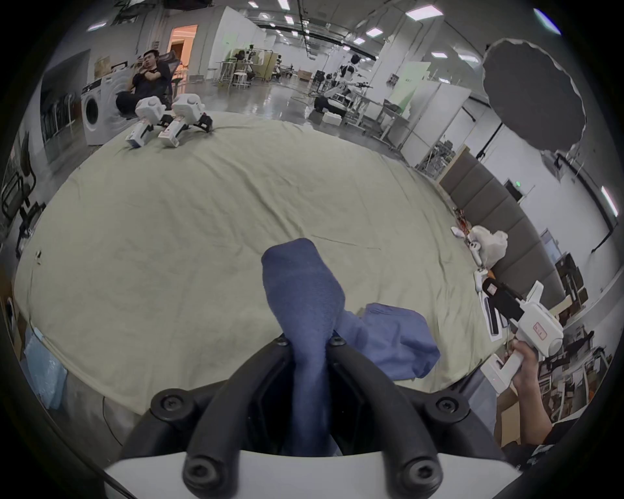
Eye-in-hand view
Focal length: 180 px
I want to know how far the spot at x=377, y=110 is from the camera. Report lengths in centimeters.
370 centimeters
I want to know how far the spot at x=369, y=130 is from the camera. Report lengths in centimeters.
352 centimeters
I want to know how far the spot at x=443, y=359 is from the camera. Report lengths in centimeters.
31 centimeters
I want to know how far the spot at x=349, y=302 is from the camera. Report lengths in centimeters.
33 centimeters
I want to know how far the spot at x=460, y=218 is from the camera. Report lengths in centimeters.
82 centimeters
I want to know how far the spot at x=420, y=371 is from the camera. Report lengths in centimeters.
26 centimeters
